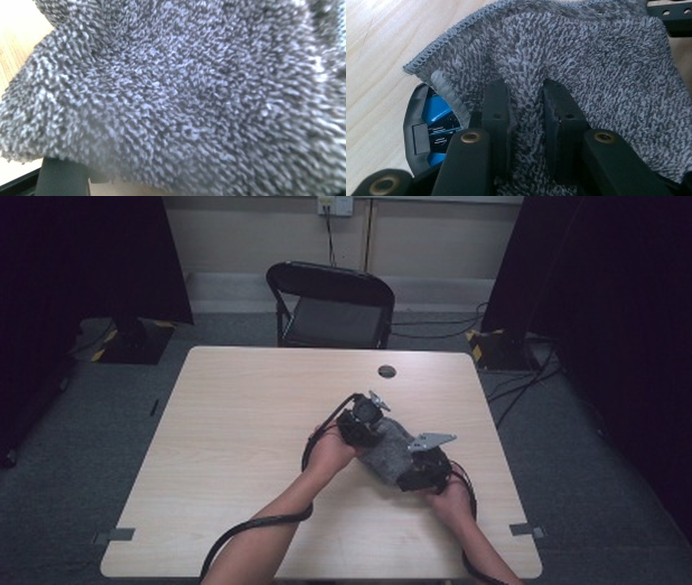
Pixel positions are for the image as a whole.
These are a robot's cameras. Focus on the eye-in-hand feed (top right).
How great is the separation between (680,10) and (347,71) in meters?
0.23

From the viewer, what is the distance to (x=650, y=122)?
0.12 meters

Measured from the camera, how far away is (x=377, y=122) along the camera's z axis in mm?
173

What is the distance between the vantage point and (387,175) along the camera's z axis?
2.34 inches

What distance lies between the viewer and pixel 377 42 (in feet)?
0.63

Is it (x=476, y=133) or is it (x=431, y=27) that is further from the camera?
(x=431, y=27)

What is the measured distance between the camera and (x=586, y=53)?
12.8 centimetres

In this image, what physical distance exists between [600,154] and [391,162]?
0.15 metres

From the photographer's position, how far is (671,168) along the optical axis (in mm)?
106

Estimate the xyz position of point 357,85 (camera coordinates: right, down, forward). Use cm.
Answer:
(-12.6, -0.9, 18.0)

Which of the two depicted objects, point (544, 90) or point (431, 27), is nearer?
point (544, 90)

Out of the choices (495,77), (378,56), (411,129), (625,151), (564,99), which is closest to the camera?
(625,151)

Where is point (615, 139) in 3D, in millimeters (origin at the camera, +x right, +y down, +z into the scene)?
(27, 12, 73)

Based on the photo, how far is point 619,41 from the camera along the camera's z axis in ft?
0.44

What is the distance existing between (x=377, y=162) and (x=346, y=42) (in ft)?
0.34

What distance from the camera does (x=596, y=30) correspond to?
13.6 centimetres

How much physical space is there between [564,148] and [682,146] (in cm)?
6.4
